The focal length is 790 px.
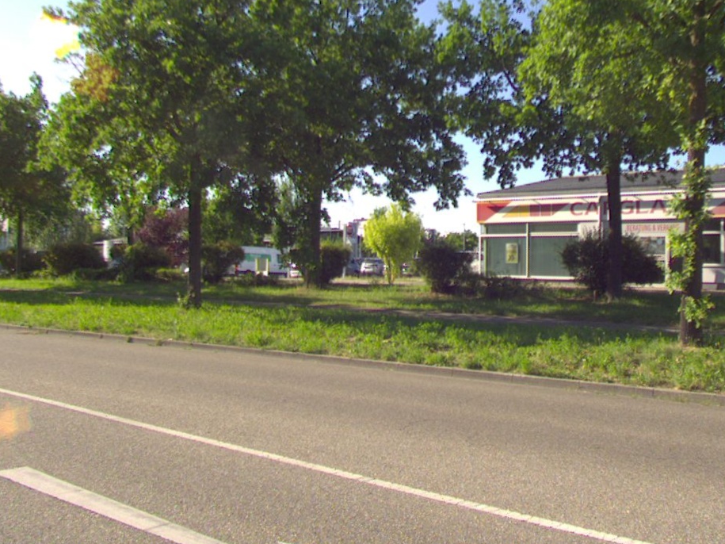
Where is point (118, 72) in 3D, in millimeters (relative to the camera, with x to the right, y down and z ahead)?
(-5340, -4255, 17428)

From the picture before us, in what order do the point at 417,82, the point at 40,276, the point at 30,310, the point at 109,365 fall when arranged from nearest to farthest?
the point at 109,365 < the point at 30,310 < the point at 417,82 < the point at 40,276

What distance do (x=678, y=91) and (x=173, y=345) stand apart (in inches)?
405

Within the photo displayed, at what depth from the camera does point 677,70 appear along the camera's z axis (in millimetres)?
11623

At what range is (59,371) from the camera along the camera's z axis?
11.7 metres

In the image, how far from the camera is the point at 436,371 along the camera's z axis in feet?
39.2

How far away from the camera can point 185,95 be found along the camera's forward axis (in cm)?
1750

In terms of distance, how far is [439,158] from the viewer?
91.8 feet

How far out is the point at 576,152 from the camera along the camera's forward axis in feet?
68.8

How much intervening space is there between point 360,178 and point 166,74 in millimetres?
15539

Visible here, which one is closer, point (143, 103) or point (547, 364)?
point (547, 364)

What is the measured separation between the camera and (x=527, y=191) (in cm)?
3735

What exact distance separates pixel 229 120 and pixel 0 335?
735 centimetres

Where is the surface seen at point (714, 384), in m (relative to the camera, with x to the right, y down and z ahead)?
(4.43, 1.37, 9.83)

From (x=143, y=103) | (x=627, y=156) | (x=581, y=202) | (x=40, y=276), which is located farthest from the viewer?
(x=40, y=276)

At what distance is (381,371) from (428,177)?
14450mm

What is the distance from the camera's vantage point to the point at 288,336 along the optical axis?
1482 cm

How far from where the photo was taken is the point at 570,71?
41.3ft

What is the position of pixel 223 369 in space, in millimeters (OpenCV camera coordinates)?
(-2112, 1445, 12167)

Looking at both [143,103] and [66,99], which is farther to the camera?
[66,99]

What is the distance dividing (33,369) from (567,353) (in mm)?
7996

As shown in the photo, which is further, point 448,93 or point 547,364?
point 448,93

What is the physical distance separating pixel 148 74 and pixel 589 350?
1058cm
